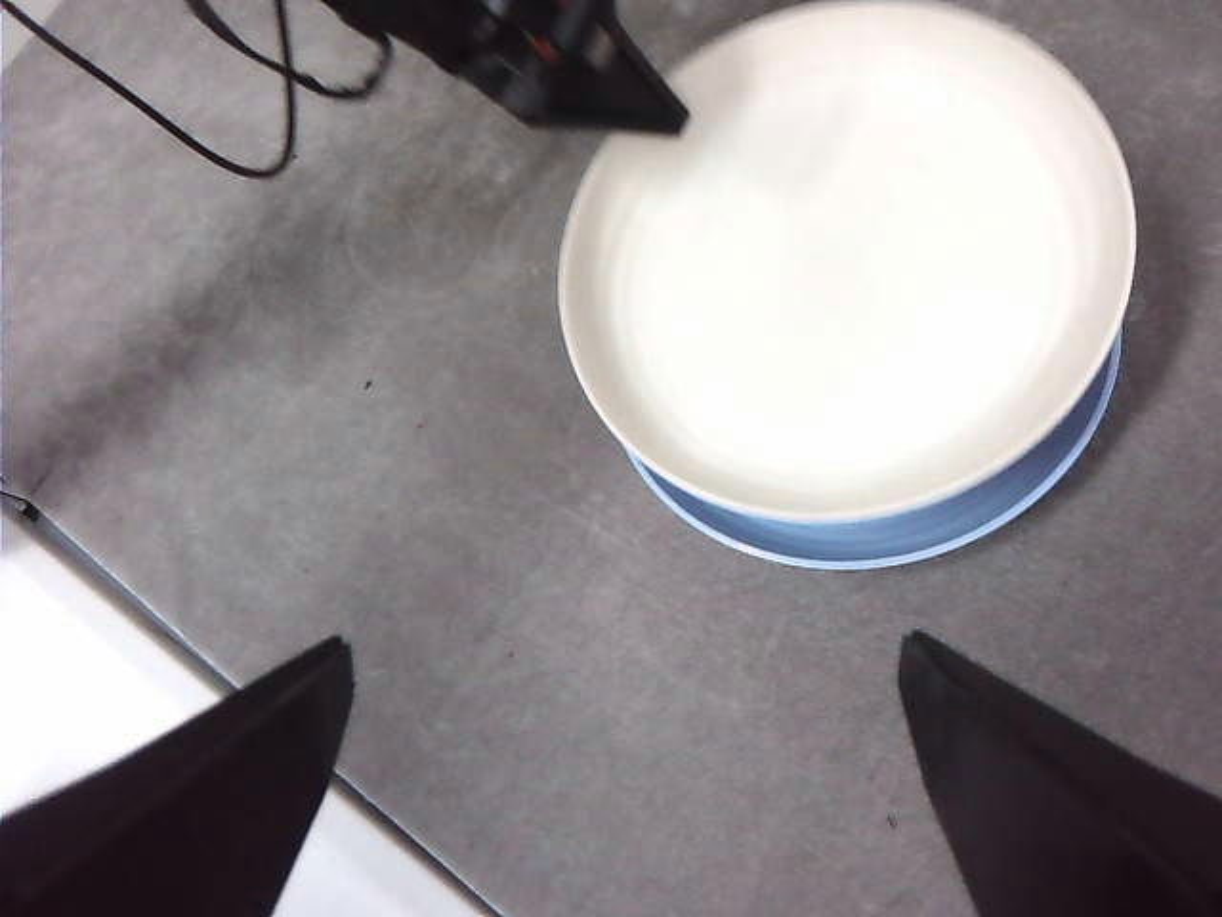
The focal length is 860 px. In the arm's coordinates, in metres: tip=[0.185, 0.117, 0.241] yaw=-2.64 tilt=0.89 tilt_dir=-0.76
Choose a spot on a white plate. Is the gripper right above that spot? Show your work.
White plate: at (837, 297)
Where the gripper would land: (834, 797)
Gap right in the image ≈ 0.025 m
Gap up in the image ≈ 0.180 m
Image right, in the arm's axes = (cos(yaw), sin(yaw)) = (cos(-2.64), sin(-2.64)) = (-0.877, -0.481)
Image up, in the arm's axes = (-sin(yaw), cos(yaw)) = (0.481, -0.877)
Move = gap right × image right + gap up × image up = 0.025 × (-0.877, -0.481) + 0.180 × (0.481, -0.877) = (0.065, -0.170) m
New position = tip + move = (0.185, 0.117) + (0.065, -0.170) = (0.250, -0.053) m
Distance to move = √(0.065² + (-0.170)²) = 0.182 m
Lined up (within 0.02 m)? 0.182 ≥ 0.02, so no
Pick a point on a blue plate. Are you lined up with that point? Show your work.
Blue plate: at (923, 533)
Where the gripper would land: (834, 797)
Gap right in the image ≈ 0.043 m
Gap up in the image ≈ 0.087 m
Image right, in the arm's axes = (cos(yaw), sin(yaw)) = (cos(-2.64), sin(-2.64)) = (-0.877, -0.481)
Image up, in the arm's axes = (-sin(yaw), cos(yaw)) = (0.481, -0.877)
Move = gap right × image right + gap up × image up = 0.043 × (-0.877, -0.481) + 0.087 × (0.481, -0.877) = (0.004, -0.097) m
New position = tip + move = (0.185, 0.117) + (0.004, -0.097) = (0.189, 0.020) m
Distance to move = √(0.004² + (-0.097)²) = 0.097 m
Lined up (within 0.02 m)? 0.097 ≥ 0.02, so no
